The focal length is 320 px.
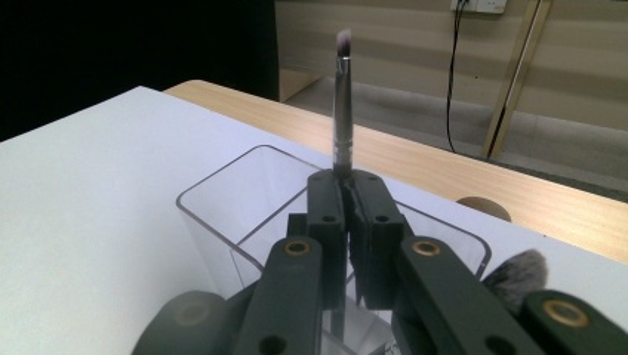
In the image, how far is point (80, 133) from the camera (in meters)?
0.43

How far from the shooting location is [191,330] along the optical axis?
5.1 cm

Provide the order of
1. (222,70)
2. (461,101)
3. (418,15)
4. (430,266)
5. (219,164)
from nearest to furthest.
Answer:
1. (430,266)
2. (219,164)
3. (222,70)
4. (418,15)
5. (461,101)

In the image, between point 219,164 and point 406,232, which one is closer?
point 406,232

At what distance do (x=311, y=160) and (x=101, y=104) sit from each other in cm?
37.5

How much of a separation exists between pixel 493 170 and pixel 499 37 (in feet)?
3.37

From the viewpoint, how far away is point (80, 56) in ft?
2.45

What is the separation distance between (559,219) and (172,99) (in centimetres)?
50.2

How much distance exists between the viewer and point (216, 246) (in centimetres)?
14.4

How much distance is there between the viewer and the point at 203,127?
1.355 ft

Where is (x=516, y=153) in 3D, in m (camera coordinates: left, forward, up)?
(-0.886, 1.398, 0.104)

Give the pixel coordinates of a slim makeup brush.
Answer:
[341,111]

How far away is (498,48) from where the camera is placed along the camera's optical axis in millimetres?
1141

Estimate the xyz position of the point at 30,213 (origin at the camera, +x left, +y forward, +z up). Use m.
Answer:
(0.271, 0.306, -0.035)

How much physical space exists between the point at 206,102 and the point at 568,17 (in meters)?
1.14

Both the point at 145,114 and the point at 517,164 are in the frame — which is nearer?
the point at 145,114

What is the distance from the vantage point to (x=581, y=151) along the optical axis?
134.9 cm

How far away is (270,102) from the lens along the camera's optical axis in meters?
0.51
